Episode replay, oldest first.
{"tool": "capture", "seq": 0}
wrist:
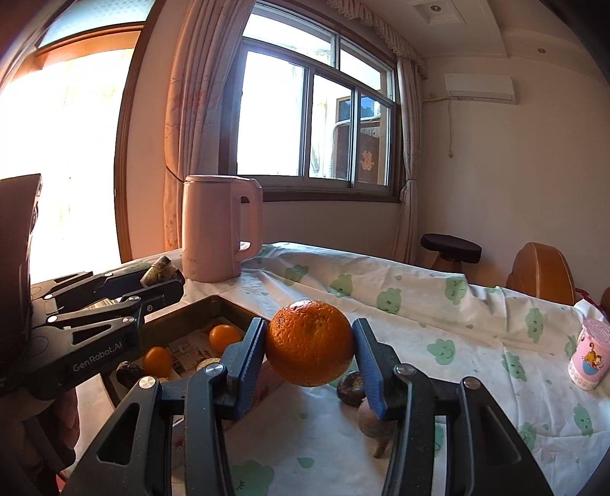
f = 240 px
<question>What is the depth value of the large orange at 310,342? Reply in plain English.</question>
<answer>The camera sees the large orange at 310,342 at a depth of 9.9 cm.</answer>
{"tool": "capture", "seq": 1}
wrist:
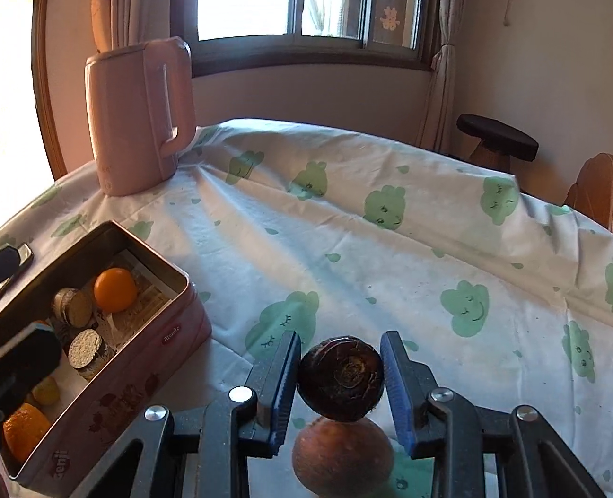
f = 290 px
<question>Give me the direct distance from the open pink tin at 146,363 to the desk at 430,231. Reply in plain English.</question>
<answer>A string stretched from the open pink tin at 146,363 to the desk at 430,231 would measure 26.7 cm.</answer>
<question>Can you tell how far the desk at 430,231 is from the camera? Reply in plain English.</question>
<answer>From where the picture was taken, the desk at 430,231 is about 27.0 cm away.</answer>
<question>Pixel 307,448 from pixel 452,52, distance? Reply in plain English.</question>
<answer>In the real scene, pixel 307,448 and pixel 452,52 are separated by 235.6 cm, point to point.</answer>
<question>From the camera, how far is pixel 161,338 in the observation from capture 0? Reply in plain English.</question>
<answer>In camera coordinates, pixel 161,338 in the observation from capture 0 has a depth of 24.8 cm.</answer>
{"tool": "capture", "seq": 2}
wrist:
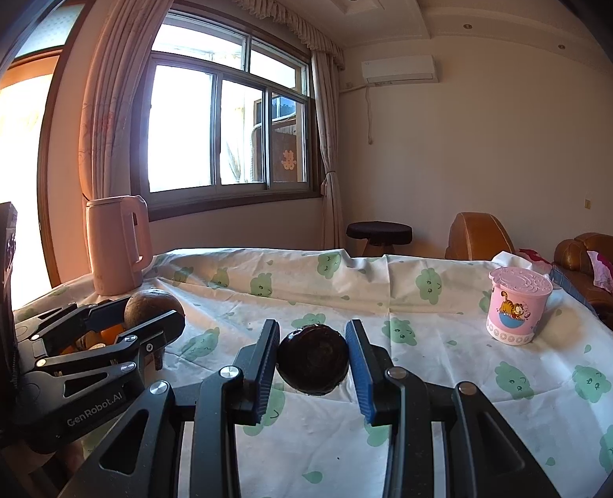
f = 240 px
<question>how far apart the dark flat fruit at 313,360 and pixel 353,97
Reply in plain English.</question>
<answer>The estimated distance from pixel 353,97 to the dark flat fruit at 313,360 is 285.3 cm.</answer>
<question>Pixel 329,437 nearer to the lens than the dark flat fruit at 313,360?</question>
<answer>no</answer>
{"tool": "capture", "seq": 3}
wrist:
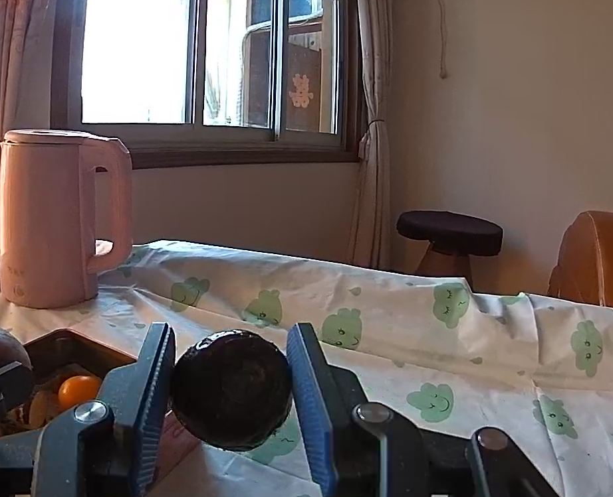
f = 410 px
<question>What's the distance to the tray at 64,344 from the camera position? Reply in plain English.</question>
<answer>From the viewpoint of this photo, the tray at 64,344 is 30.2 cm away.</answer>
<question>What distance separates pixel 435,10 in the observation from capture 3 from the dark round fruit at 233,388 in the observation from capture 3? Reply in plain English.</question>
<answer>As the crow flies, pixel 435,10 in the observation from capture 3 to the dark round fruit at 233,388 in the observation from capture 3 is 279.4 cm.</answer>
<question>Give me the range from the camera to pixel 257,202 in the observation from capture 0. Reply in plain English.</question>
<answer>Pixel 257,202 in the observation from capture 0 appears at a camera distance of 43.5 cm.</answer>
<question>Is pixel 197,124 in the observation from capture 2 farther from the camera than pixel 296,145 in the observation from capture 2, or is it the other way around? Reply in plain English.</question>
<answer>Comparing pixel 197,124 in the observation from capture 2 with pixel 296,145 in the observation from capture 2, the object at greater depth is pixel 296,145 in the observation from capture 2.</answer>
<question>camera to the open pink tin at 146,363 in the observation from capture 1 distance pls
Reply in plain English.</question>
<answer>The distance between the lens and the open pink tin at 146,363 in the observation from capture 1 is 14.6 cm.</answer>
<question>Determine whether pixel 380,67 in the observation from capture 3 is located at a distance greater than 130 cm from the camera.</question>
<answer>yes</answer>
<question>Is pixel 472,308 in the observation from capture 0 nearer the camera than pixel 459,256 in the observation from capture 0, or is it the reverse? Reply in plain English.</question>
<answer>Of pixel 472,308 in the observation from capture 0 and pixel 459,256 in the observation from capture 0, the camera is closer to pixel 472,308 in the observation from capture 0.</answer>
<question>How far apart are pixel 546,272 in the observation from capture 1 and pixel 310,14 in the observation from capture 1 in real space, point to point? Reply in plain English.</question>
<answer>The actual distance between pixel 546,272 in the observation from capture 1 and pixel 310,14 in the observation from capture 1 is close to 155.6 cm.</answer>
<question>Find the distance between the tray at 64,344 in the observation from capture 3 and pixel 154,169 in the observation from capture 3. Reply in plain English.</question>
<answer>The distance of the tray at 64,344 in the observation from capture 3 from pixel 154,169 in the observation from capture 3 is about 114.5 cm.</answer>
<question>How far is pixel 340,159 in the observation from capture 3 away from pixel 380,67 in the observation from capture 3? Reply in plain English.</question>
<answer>A string stretched from pixel 340,159 in the observation from capture 3 to pixel 380,67 in the observation from capture 3 would measure 61.0 cm.</answer>
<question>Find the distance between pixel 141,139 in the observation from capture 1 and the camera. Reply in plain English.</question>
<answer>By my estimate, pixel 141,139 in the observation from capture 1 is 33.5 cm from the camera.</answer>
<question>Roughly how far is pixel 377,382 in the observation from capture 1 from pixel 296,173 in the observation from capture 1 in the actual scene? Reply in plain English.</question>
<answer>Measured point to point, pixel 377,382 in the observation from capture 1 and pixel 296,173 in the observation from capture 1 are 27.9 cm apart.</answer>
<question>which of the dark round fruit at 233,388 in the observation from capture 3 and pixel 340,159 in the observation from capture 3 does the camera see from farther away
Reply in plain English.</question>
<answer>As for the dark round fruit at 233,388 in the observation from capture 3 and pixel 340,159 in the observation from capture 3, the farther away is pixel 340,159 in the observation from capture 3.</answer>
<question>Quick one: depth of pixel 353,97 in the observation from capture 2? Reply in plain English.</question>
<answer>In camera coordinates, pixel 353,97 in the observation from capture 2 has a depth of 229.4 cm.</answer>
